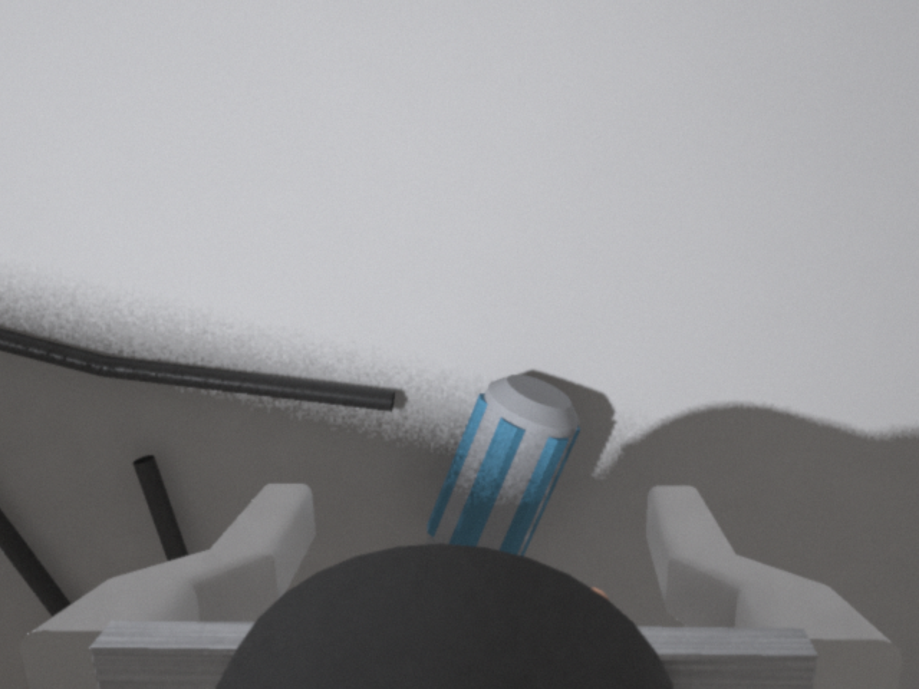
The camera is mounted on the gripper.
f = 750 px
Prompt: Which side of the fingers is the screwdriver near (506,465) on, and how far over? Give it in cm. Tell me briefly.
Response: About 0.5 cm right.

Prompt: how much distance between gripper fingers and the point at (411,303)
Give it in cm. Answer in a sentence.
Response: I estimate 4.7 cm.

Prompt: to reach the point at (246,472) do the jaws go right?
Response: No

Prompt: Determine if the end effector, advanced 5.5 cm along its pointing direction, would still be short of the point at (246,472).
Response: No

